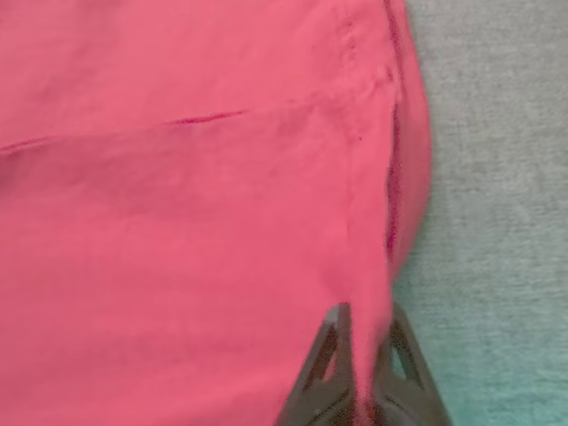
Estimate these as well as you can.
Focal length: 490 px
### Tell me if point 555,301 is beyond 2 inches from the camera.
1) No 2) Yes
2)

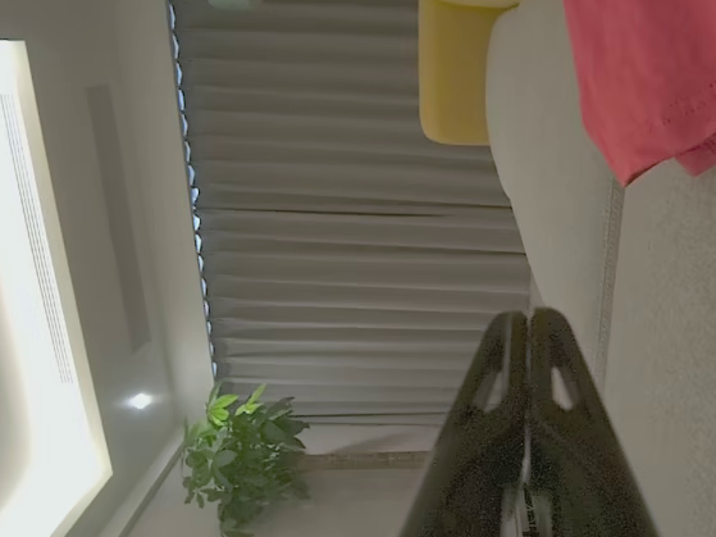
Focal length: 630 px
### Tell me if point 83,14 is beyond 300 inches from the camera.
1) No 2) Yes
1)

